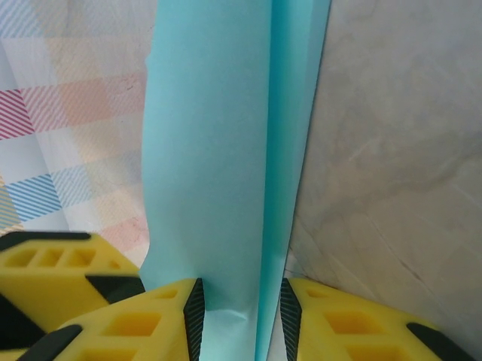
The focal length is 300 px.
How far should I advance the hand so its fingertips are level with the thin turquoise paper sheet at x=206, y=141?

0.9 cm

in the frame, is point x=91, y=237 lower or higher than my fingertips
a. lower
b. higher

b. higher

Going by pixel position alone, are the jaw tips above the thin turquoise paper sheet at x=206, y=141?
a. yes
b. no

b. no

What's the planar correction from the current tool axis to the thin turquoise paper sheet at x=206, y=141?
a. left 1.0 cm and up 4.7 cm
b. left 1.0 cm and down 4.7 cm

a. left 1.0 cm and up 4.7 cm

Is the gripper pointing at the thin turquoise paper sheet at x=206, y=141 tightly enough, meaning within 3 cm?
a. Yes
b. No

b. No

